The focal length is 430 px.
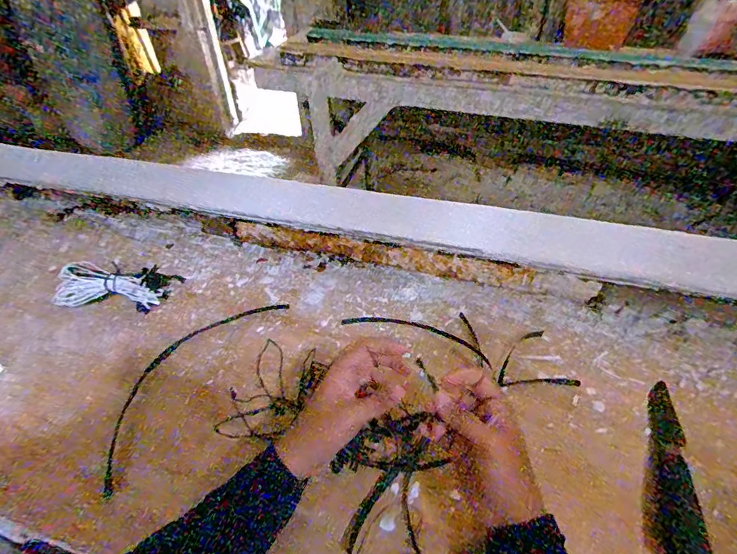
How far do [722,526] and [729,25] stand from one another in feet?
5.328

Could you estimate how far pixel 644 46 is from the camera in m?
1.516

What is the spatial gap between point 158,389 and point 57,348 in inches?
6.50

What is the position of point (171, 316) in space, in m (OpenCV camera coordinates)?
(-0.269, 0.054, 0.580)

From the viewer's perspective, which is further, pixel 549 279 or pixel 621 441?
pixel 549 279

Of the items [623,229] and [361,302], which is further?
[623,229]

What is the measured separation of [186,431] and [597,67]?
4.640 ft

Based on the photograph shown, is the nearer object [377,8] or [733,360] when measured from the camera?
[733,360]

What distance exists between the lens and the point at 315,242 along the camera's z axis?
0.667 metres

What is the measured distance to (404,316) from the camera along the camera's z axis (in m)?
0.586

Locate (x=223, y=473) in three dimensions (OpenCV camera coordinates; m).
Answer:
(-0.143, 0.194, 0.420)

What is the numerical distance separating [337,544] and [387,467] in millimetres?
79

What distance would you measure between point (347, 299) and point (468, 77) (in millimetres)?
1057

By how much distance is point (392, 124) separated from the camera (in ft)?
4.908

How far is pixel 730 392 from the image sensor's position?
0.484 meters

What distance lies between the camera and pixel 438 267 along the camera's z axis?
61.8 centimetres

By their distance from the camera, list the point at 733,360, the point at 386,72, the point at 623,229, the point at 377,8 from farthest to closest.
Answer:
the point at 377,8, the point at 386,72, the point at 623,229, the point at 733,360

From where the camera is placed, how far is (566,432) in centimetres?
45.3

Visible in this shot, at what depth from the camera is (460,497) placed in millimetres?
395

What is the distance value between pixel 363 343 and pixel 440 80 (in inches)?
44.14

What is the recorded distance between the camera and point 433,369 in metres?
0.512

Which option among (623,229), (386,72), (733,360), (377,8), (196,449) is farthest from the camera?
(377,8)

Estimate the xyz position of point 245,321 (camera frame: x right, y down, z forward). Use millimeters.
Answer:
(-167, 60, 579)
